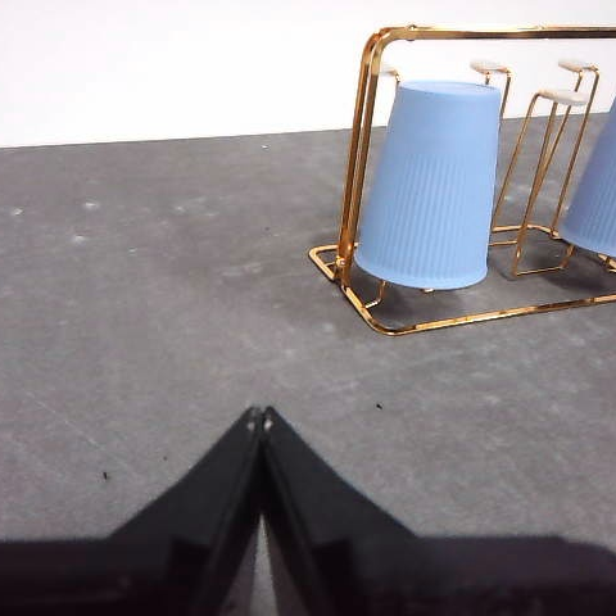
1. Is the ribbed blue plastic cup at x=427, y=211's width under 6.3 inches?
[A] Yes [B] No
A
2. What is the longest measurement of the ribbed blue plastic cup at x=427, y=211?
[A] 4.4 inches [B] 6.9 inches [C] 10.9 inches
A
